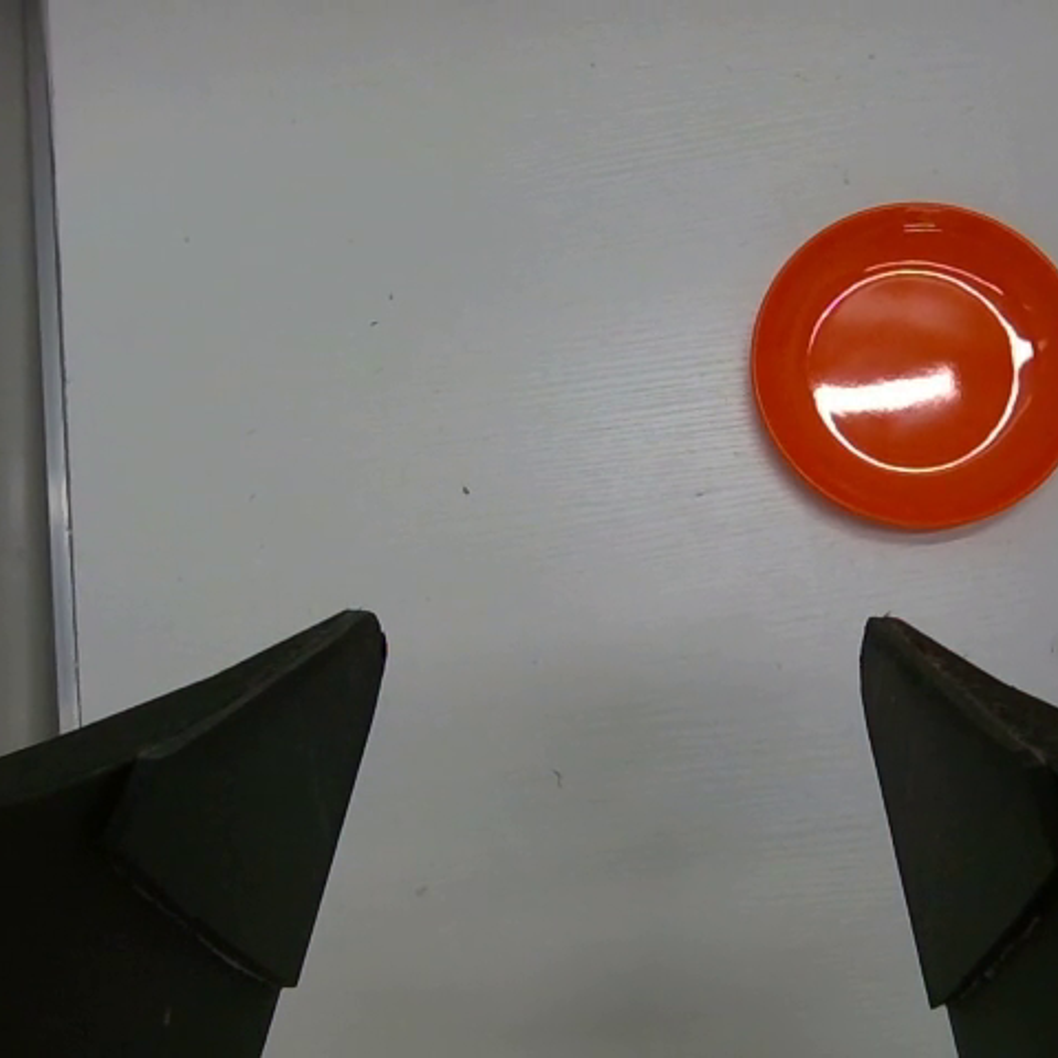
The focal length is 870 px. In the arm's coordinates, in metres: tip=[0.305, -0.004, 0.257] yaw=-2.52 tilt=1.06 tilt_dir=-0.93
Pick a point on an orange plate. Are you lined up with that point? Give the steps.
Orange plate: pixel (922, 364)
Where the gripper would land if it went straight down: (657, 667)
Offset right in the picture ≈ 0.121 m
Offset up in the picture ≈ 0.137 m
Picture right, in the arm's axes = (cos(yaw), sin(yaw)) = (cos(-2.52), sin(-2.52)) = (-0.813, -0.582)
Picture up, in the arm's axes = (-sin(yaw), cos(yaw)) = (0.582, -0.813)
Move = offset right · picture right + offset up · picture up = 0.121 · (-0.813, -0.582) + 0.137 · (0.582, -0.813) = (-0.019, -0.182) m
Goal = tip + move = (0.305, -0.004) + (-0.019, -0.182) = (0.286, -0.186) m
Length of the move = √((-0.019)² + (-0.182)²) = 0.183 m
Lined up (within 0.02 m)? 0.183 ≥ 0.02, so no
